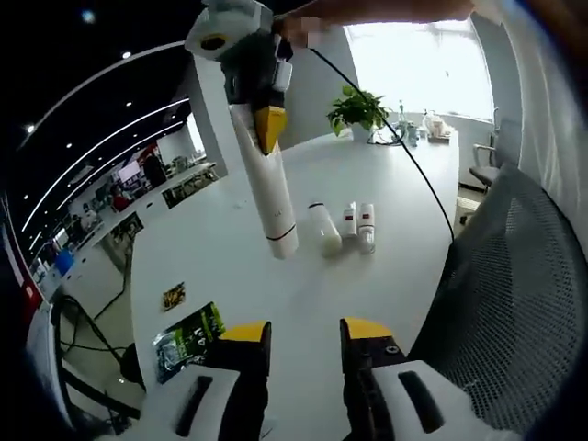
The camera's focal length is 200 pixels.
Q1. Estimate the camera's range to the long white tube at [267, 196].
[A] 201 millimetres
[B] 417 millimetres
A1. A

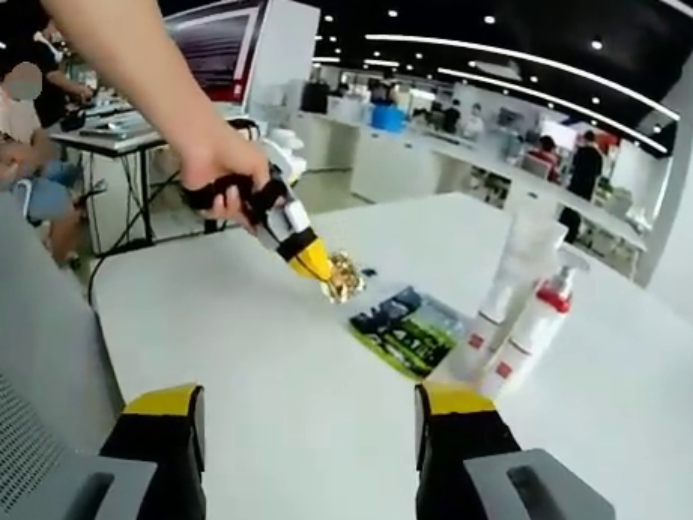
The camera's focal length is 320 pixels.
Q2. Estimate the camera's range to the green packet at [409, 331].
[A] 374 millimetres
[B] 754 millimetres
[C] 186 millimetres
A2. A

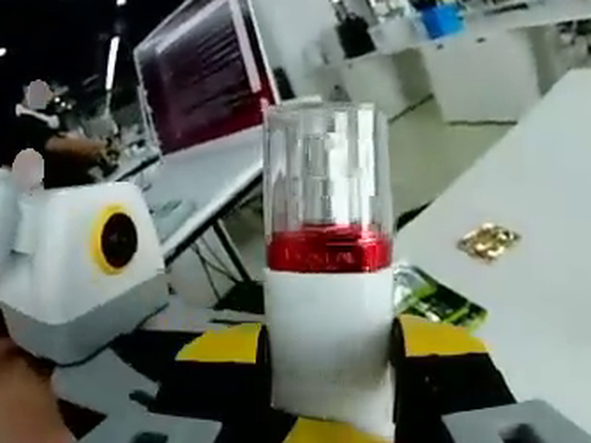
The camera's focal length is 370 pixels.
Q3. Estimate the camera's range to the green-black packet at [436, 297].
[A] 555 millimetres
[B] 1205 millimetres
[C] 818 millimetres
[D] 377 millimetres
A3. D

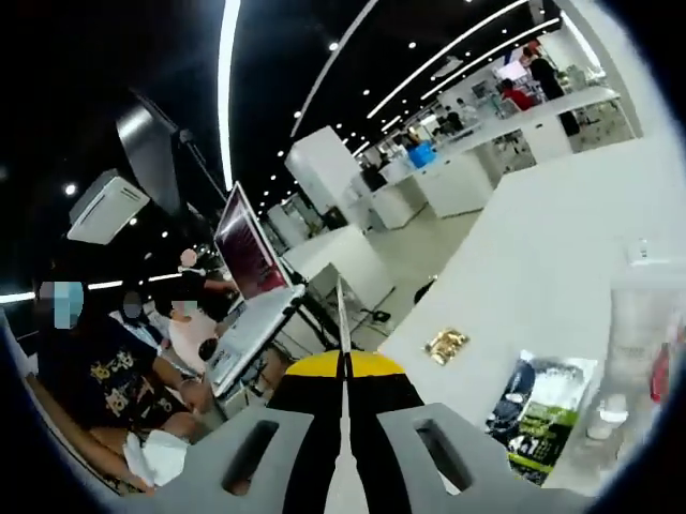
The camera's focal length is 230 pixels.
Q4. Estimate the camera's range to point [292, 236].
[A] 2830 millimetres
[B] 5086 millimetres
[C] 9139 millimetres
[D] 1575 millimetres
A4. B

